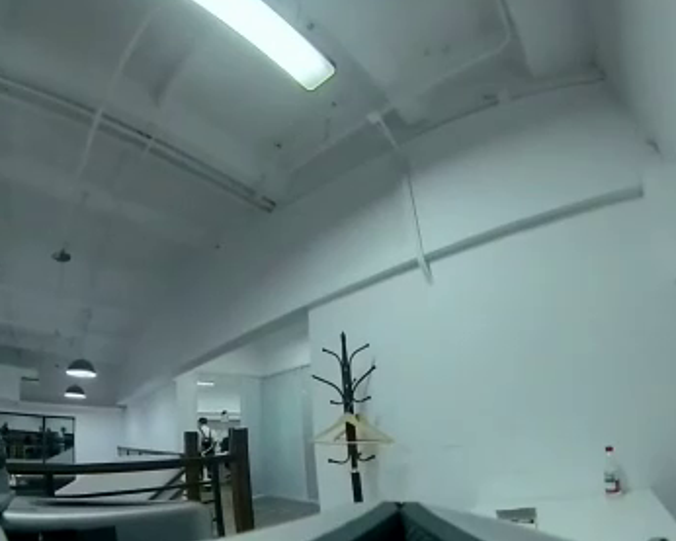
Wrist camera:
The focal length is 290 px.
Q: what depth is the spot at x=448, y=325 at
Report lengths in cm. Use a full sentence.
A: The distance between the lens and the spot at x=448, y=325 is 155.3 cm.
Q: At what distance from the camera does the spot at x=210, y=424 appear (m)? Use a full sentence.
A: The camera is separated from the spot at x=210, y=424 by 4.782 m.
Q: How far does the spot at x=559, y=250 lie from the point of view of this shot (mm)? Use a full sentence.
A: Relative to the camera, the spot at x=559, y=250 sits at a depth of 1275 mm.
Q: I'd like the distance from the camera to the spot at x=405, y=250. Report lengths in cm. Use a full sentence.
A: The camera sees the spot at x=405, y=250 at a depth of 190.0 cm.
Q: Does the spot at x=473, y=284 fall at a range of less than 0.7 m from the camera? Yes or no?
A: No
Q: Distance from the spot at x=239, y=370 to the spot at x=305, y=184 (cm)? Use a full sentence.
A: The real-world distance between the spot at x=305, y=184 and the spot at x=239, y=370 is approximately 372.2 cm.
